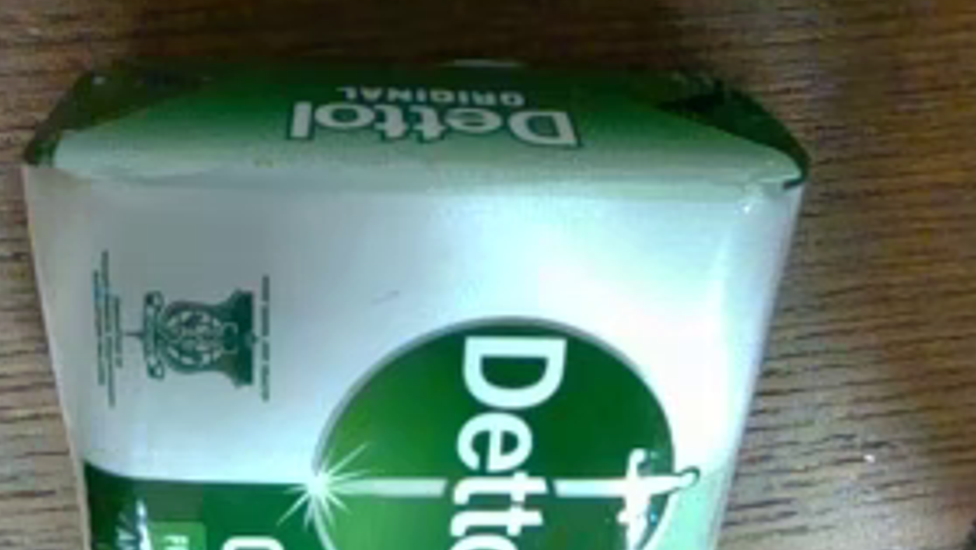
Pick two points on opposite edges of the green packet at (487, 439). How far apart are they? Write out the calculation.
Physical size: about 5.0 cm
Edge pixels: (71, 439), (736, 439)
Apparent size = 736 - 71 = 665 px
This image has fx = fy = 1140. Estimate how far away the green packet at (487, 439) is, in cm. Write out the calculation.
Depth = focal length * physical size / apparent size = 1140 * 5.0 / 665 = 8.6 cm
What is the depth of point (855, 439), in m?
0.121
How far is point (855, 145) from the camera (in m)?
0.107
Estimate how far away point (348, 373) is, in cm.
8.2
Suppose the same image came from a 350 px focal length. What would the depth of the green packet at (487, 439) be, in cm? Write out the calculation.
Depth = focal length * physical size / apparent size = 350 * 5.0 / 665 = 2.6 cm
